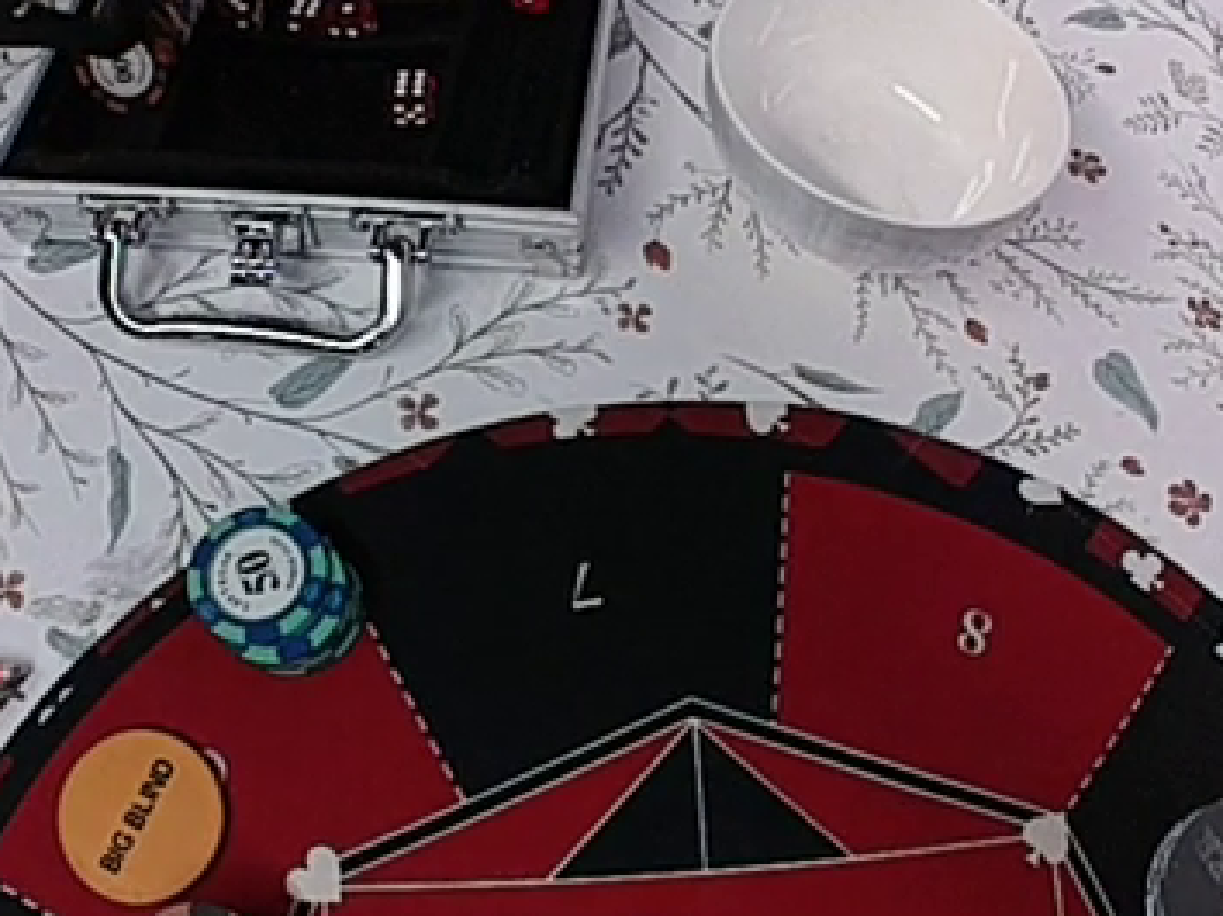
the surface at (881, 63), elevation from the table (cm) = 4
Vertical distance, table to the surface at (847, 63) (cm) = 4
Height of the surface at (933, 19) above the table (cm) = 5
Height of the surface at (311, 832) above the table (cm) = 0
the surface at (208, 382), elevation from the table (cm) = 0
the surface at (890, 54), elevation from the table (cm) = 4
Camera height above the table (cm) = 32
